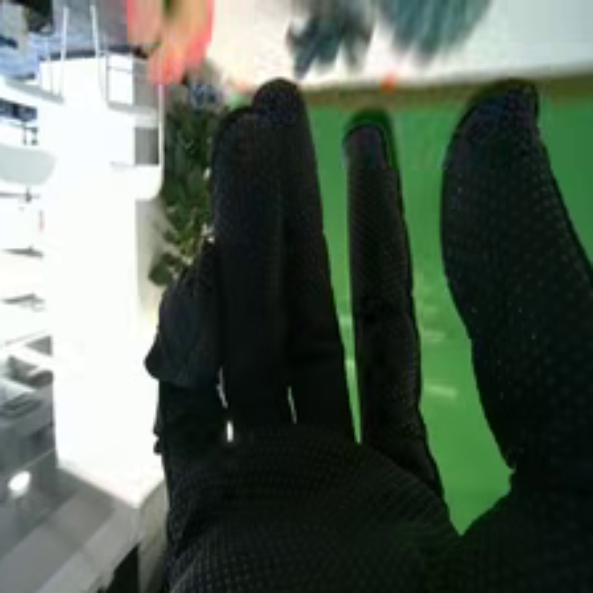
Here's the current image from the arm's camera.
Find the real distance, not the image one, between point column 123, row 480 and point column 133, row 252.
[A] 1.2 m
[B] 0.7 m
A
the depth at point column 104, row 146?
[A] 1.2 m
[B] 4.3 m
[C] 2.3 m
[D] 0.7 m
C
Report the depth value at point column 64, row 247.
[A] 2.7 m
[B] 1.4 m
A
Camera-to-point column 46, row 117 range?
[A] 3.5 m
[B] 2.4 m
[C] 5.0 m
B
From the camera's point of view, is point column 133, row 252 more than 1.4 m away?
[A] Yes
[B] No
A
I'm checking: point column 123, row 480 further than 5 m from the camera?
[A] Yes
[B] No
B
